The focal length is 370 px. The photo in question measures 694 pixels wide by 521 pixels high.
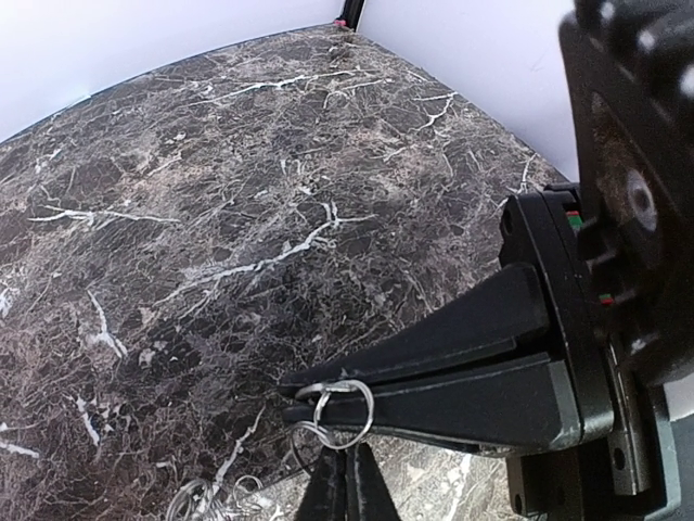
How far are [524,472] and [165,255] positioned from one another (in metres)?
0.30

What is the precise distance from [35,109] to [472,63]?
0.73 m

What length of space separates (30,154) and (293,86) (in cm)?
36.4

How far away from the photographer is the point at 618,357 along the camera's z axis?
6.8 centimetres

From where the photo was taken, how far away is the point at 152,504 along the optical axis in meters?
0.20

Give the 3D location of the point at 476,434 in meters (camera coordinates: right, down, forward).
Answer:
(0.031, 0.039, 0.074)

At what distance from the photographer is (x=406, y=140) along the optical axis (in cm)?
46.5

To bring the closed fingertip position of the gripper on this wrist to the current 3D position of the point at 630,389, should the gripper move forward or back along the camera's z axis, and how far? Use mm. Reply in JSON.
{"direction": "back", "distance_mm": 26}

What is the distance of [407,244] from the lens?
1.207 ft

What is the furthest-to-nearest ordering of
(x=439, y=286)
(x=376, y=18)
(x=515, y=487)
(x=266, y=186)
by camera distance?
(x=376, y=18)
(x=266, y=186)
(x=439, y=286)
(x=515, y=487)

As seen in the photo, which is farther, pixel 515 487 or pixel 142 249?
pixel 142 249

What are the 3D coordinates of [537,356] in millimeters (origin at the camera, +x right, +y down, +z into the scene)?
(46, 22, 75)

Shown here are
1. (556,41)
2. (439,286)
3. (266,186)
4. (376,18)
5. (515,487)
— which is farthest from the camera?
(376,18)

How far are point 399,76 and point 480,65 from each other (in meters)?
0.17

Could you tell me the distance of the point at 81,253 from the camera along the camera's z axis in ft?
0.93

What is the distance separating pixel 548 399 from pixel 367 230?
30.3 centimetres

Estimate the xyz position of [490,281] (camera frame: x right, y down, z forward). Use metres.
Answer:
(0.039, 0.005, 0.089)

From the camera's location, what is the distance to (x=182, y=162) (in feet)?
1.20

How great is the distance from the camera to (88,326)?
0.25 meters

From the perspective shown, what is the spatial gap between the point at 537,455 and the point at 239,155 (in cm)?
38.1

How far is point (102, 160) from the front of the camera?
0.34 m

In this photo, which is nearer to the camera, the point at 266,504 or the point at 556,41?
the point at 266,504

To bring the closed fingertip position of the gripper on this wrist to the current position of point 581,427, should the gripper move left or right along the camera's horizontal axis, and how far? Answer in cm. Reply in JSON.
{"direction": "right", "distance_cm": 5.1}

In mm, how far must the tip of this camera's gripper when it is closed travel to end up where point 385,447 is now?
187

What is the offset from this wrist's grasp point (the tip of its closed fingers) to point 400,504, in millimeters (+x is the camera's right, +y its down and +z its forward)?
(44, 125, 141)

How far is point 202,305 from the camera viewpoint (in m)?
0.29

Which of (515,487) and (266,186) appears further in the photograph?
(266,186)
